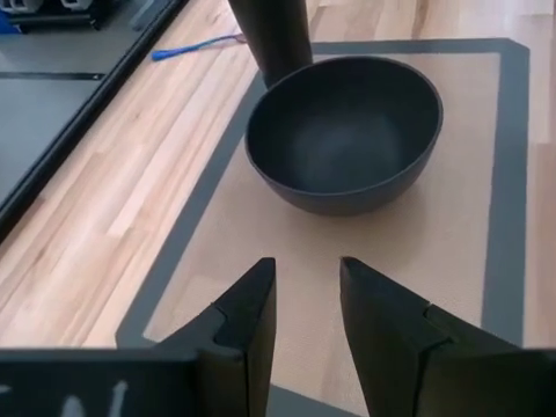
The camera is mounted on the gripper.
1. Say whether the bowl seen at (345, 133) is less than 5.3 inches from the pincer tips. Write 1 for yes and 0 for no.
0
